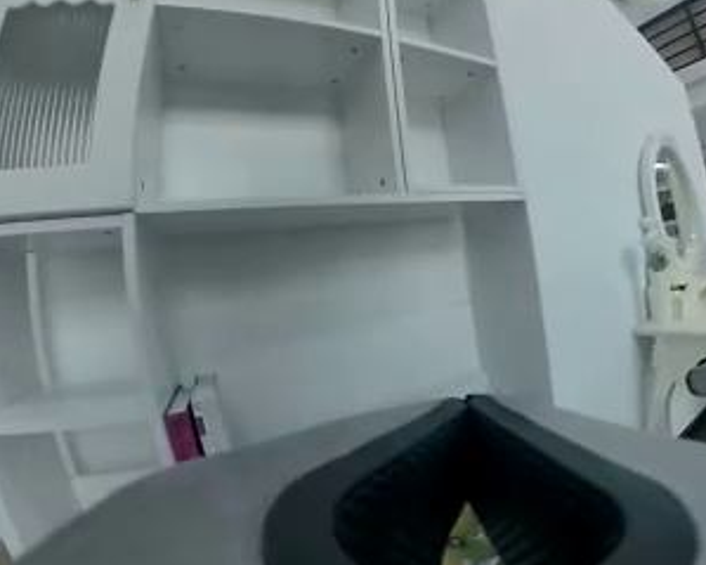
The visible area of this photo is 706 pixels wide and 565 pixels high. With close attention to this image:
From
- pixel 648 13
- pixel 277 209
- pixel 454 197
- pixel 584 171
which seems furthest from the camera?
pixel 648 13

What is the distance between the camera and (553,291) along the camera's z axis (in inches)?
38.32

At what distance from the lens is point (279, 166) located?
75.8 centimetres

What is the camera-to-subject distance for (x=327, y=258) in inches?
32.37

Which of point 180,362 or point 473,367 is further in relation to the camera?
point 473,367

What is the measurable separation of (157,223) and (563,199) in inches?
42.91

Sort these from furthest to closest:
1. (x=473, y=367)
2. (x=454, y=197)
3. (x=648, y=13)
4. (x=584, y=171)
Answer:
(x=648, y=13) → (x=584, y=171) → (x=473, y=367) → (x=454, y=197)

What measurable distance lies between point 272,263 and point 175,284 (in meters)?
0.201

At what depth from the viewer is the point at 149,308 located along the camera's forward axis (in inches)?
19.96

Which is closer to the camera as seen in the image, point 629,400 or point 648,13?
point 629,400

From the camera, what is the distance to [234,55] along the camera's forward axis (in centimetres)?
61.2

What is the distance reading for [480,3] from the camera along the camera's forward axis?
2.178ft

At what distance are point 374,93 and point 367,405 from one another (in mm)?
681

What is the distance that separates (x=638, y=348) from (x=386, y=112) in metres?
1.346

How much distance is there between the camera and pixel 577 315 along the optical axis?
1.006 m

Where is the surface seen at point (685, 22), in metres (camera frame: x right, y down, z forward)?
(3.563, -2.934, 2.155)

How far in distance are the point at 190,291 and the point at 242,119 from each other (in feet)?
1.205

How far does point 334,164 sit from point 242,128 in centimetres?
21.2

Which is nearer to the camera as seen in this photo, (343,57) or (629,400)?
(343,57)

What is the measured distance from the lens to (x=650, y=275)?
107.2 centimetres

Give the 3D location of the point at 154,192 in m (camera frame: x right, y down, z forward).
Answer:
(-0.347, -0.142, 0.604)

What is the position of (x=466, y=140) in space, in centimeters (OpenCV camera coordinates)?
(26.9, -35.3, 80.4)

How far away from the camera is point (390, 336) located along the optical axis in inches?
33.98
